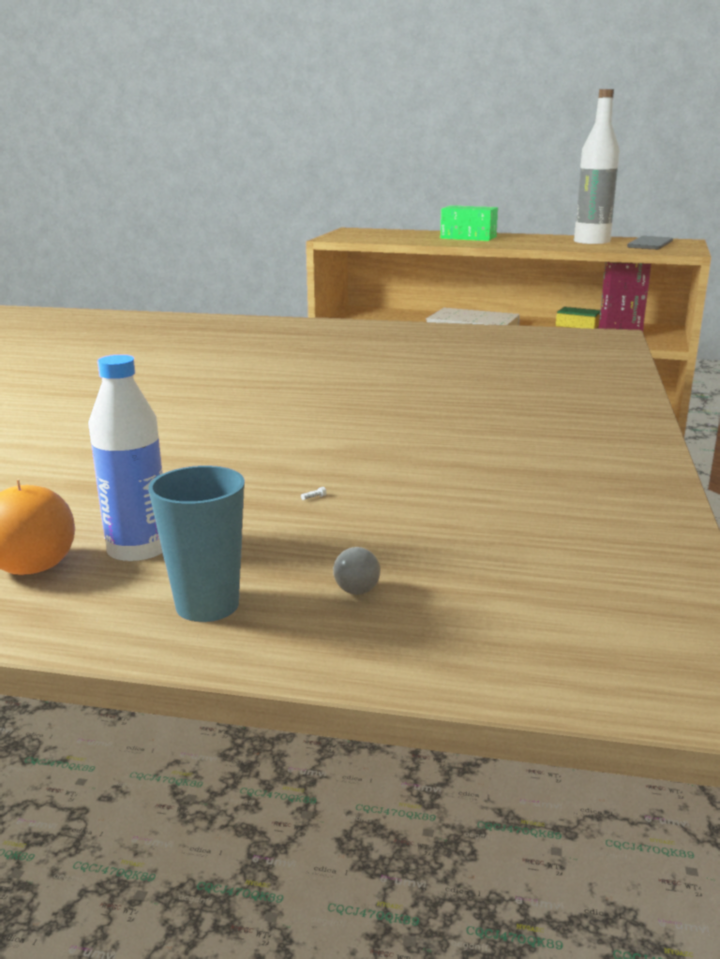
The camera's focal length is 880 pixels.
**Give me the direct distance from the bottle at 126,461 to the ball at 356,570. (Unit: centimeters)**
About 22.3 centimeters, straight-line.

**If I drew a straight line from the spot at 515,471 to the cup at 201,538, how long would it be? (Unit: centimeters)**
It's about 43.7 centimeters.

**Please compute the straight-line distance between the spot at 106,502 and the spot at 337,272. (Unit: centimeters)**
They're about 142.2 centimeters apart.

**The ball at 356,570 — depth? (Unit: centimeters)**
Maybe 71.6 centimeters.

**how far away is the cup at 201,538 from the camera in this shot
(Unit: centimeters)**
Its depth is about 66.3 centimeters.

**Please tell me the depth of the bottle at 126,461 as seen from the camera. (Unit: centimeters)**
Its depth is about 75.8 centimeters.

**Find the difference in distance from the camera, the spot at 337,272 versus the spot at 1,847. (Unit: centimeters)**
It's 73.9 centimeters farther away.

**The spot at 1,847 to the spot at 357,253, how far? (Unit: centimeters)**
Close to 147.9 centimeters.

